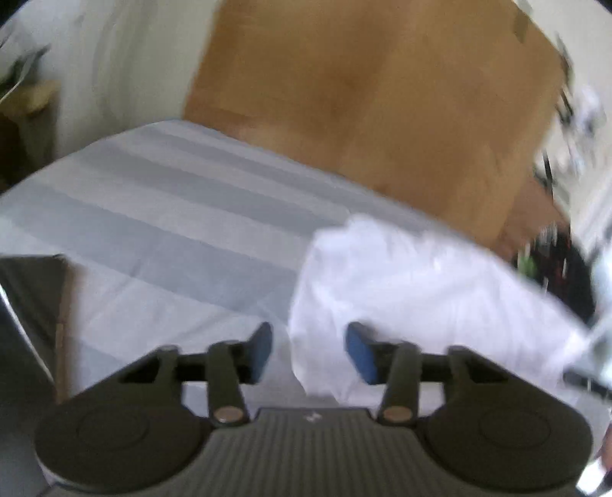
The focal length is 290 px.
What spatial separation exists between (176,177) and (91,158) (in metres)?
0.114

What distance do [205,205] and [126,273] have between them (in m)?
0.117

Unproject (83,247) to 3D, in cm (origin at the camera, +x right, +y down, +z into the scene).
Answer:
(-16.2, -0.9, 15.5)

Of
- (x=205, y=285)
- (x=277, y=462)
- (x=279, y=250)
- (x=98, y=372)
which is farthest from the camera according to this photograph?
(x=279, y=250)

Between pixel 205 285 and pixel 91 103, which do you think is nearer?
pixel 205 285

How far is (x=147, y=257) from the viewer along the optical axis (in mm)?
178

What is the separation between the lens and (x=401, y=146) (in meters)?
0.510

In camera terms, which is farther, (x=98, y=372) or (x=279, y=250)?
(x=279, y=250)

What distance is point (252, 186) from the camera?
1.064 feet

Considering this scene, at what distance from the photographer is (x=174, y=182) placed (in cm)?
26.5

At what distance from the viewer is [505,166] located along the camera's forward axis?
529mm

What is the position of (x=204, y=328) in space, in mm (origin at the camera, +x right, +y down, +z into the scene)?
(-64, 41, 157)

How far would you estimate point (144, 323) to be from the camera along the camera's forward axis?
0.140m

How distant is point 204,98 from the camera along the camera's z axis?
42.6cm

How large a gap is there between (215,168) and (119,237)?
0.181 meters

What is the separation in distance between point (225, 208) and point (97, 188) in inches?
5.24

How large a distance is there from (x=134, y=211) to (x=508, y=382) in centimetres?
26.4

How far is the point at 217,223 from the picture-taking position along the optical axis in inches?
9.53

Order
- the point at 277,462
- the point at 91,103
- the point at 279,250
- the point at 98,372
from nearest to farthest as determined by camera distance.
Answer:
the point at 277,462 < the point at 98,372 < the point at 279,250 < the point at 91,103

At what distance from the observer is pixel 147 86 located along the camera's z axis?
39.0 cm

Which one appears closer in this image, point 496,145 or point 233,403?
point 233,403

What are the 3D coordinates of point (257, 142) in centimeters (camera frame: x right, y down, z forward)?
(-9.8, -21.6, 48.7)

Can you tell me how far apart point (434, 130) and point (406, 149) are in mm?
76
